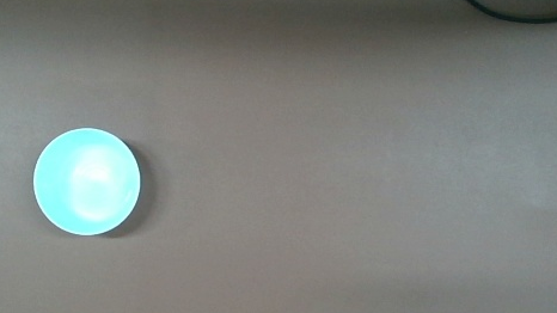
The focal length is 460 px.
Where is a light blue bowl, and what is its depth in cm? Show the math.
Pixel: (85, 172)
Edge pixels: (86, 128), (86, 234)
Size in pixels = 234 - 128 = 106 px
Actual size ≈ 12.2 cm
Distance from the camera = focal length × actual size / size in pixels = 460 × 12.2 / 106 = 52.9 cm
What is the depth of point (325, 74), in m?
0.56
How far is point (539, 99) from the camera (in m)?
0.56
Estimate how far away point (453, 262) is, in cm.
55.7
